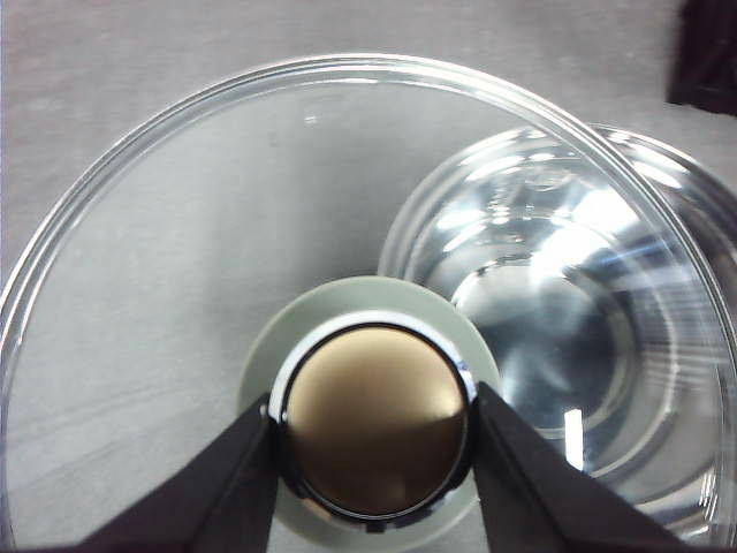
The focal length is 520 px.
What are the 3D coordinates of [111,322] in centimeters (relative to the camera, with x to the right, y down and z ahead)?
(-22.3, 3.8, 43.1)

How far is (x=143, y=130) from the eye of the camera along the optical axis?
165mm

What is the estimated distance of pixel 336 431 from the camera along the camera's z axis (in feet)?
0.353

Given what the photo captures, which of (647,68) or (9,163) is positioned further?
(647,68)

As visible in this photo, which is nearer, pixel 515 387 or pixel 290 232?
pixel 515 387

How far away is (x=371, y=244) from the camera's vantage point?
1.496 feet

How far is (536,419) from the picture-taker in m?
0.379

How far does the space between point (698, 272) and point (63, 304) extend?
1.479 ft

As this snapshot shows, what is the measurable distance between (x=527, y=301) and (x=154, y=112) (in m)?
0.383

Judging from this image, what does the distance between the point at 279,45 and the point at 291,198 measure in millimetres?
171

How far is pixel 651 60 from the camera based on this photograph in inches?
20.66

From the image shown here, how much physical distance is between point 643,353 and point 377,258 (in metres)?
0.216

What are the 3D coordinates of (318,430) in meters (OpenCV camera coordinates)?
(-0.013, 0.032, 0.107)

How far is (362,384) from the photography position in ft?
0.360

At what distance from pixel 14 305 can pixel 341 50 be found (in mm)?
437

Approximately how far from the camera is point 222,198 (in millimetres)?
469

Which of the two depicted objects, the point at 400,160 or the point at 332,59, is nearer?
the point at 332,59

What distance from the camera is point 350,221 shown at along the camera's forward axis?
1.519ft

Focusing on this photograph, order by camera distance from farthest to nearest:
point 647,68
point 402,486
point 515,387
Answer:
point 647,68 → point 515,387 → point 402,486

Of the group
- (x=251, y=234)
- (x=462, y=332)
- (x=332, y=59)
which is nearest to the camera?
(x=462, y=332)

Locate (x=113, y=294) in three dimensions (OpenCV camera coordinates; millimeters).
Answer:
(-225, 16, 438)

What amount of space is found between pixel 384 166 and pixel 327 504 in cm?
40.2

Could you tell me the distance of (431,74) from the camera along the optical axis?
18.3 centimetres
